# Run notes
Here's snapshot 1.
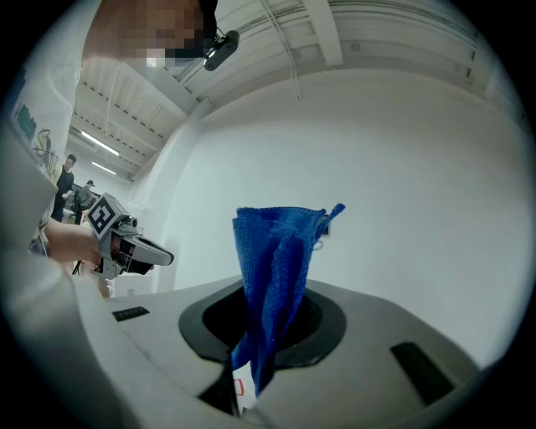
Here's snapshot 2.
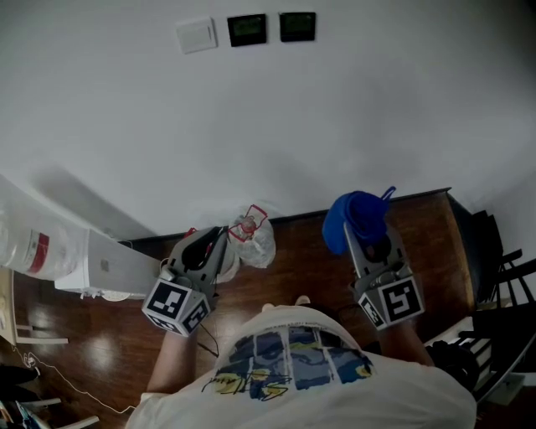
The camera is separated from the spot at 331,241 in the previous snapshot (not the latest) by 48.1 centimeters.
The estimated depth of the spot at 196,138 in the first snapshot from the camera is 144.5 centimeters.
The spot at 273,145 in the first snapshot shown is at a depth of 80.5 centimeters.
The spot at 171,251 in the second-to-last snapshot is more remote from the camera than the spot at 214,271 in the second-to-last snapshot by 28.1 centimeters.
